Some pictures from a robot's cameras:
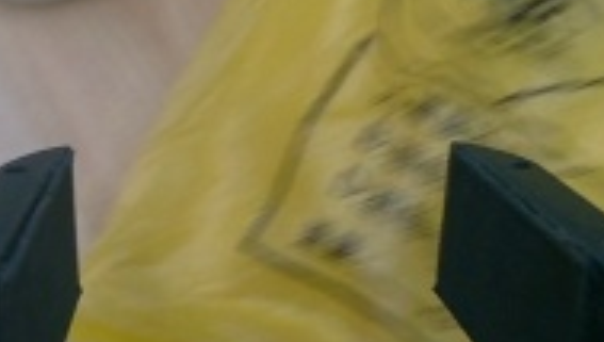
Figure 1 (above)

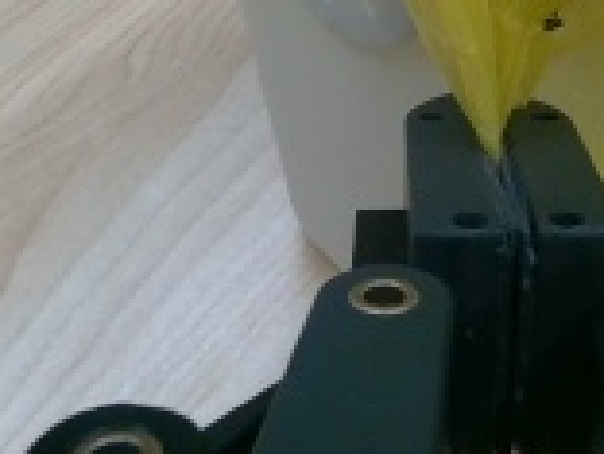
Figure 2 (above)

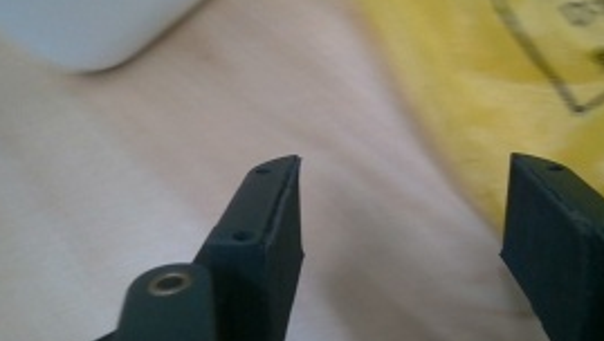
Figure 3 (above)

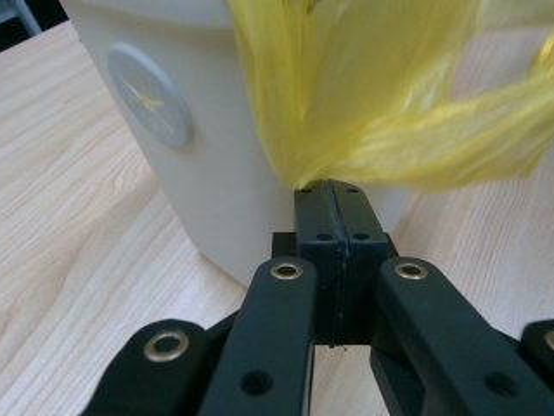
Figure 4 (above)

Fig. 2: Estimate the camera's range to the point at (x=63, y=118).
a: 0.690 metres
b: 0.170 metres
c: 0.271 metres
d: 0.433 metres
c

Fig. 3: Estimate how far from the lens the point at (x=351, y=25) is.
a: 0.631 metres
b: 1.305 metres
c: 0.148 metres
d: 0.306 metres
c

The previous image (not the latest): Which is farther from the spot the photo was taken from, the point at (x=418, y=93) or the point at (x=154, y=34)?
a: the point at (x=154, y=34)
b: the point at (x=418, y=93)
a

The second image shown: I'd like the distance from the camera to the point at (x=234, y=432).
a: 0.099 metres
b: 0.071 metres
b

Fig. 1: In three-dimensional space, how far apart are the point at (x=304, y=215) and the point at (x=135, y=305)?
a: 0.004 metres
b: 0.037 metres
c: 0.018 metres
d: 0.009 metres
b

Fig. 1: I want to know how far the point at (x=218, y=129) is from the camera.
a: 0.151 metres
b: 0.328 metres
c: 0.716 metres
a

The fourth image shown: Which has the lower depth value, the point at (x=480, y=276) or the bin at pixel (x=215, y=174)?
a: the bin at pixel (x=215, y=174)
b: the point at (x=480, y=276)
a

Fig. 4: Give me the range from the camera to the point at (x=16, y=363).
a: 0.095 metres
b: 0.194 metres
b

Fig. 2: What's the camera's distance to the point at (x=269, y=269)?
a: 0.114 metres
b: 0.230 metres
b

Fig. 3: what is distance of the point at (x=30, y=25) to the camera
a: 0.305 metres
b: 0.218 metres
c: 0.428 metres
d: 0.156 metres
d

